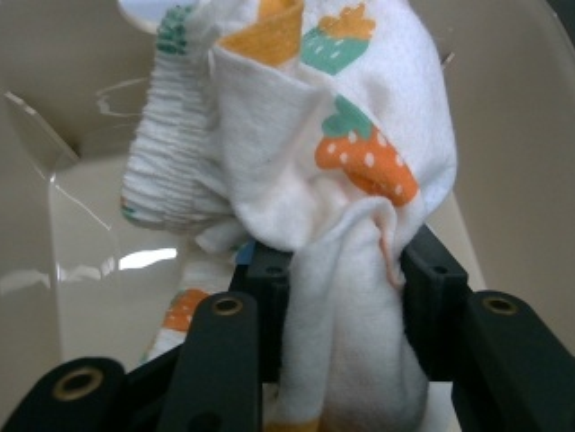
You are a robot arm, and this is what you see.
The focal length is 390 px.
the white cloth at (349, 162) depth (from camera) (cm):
8.4
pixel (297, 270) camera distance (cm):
7.9
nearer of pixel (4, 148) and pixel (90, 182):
pixel (4, 148)
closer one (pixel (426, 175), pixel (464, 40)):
pixel (426, 175)
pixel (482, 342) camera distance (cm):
6.3
